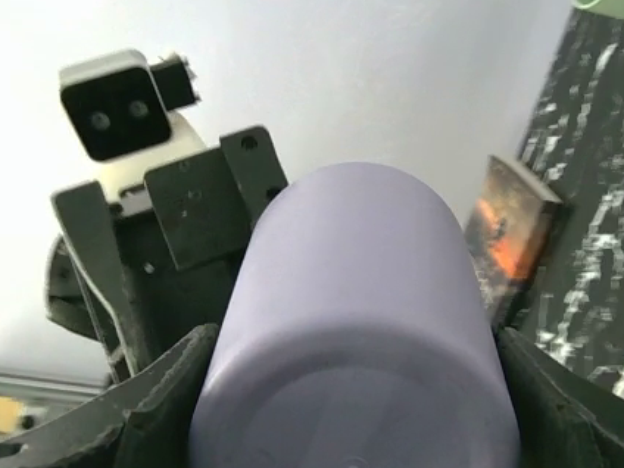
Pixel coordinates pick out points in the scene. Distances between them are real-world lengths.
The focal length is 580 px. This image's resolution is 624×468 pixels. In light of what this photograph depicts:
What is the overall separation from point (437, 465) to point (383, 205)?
0.229 ft

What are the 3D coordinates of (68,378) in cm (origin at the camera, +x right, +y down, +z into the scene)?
(-36.6, 22.0, 89.7)

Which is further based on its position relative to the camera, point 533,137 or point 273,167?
point 533,137

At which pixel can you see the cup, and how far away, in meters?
(356, 402), 0.099 meters

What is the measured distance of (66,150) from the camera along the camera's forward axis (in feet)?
2.48

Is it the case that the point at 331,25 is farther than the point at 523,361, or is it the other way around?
the point at 331,25

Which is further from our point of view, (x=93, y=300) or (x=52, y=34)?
(x=52, y=34)

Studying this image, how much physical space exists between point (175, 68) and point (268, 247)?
167 mm

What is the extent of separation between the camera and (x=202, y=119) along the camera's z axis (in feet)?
2.43

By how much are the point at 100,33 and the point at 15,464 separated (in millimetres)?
712

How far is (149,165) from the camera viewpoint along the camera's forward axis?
28.6 cm

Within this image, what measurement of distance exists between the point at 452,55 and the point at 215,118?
30.3 cm

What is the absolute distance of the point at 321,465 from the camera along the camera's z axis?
0.337ft

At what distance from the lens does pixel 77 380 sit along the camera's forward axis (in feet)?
2.94

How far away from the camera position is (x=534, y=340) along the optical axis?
589 millimetres

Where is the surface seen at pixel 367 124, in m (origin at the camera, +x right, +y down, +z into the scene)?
(0.072, -0.140, 0.741)

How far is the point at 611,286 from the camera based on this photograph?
481 millimetres

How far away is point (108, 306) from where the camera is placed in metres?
0.22
